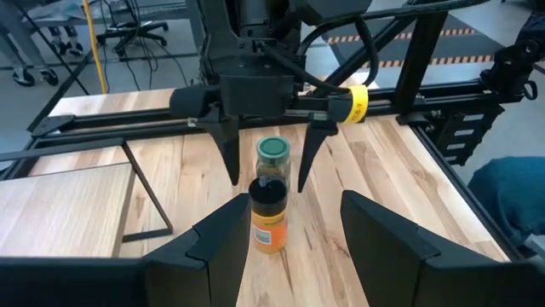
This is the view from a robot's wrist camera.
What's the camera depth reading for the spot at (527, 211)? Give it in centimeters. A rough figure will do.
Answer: 47
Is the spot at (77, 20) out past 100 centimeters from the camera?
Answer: yes
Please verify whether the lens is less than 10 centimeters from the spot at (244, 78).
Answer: no
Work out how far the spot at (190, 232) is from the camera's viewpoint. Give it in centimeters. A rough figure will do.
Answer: 7
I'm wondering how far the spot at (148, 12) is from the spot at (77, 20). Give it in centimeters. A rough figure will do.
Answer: 47
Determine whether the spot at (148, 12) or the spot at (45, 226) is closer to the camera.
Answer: spot at (45, 226)
